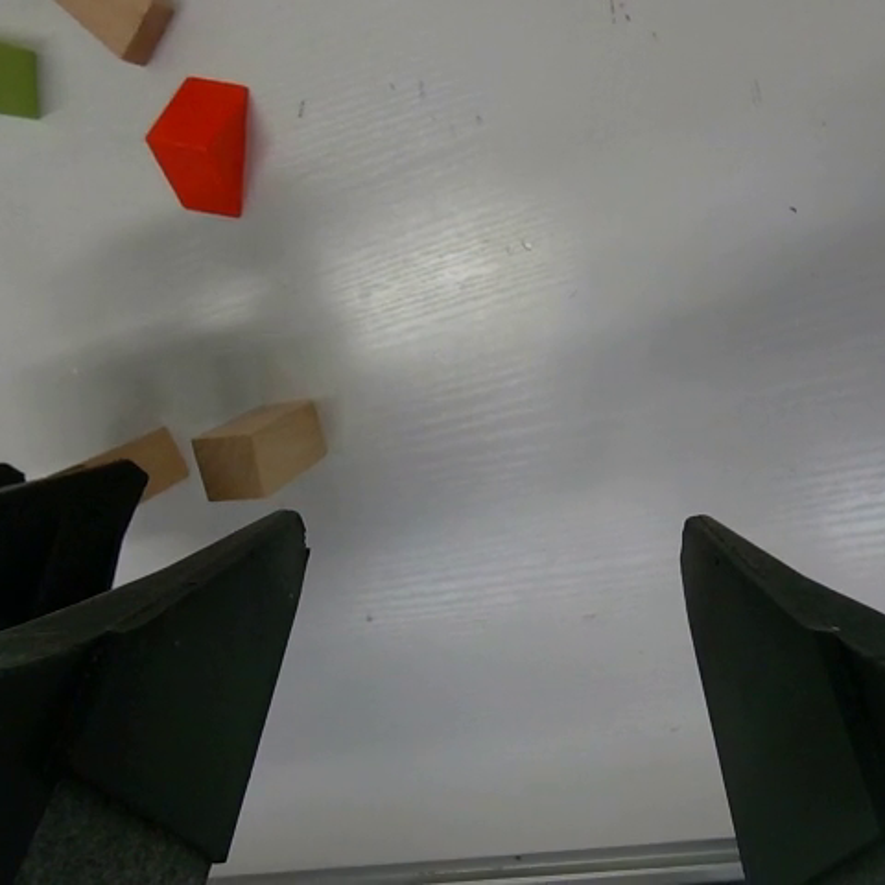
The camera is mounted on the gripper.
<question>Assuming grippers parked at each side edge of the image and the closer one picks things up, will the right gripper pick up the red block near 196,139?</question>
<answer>no</answer>
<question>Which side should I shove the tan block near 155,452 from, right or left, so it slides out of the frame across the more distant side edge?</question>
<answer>left</answer>
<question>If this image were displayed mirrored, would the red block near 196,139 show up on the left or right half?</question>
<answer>right</answer>
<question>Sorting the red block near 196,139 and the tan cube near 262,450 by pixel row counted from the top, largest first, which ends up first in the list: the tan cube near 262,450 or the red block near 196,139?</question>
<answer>the tan cube</answer>
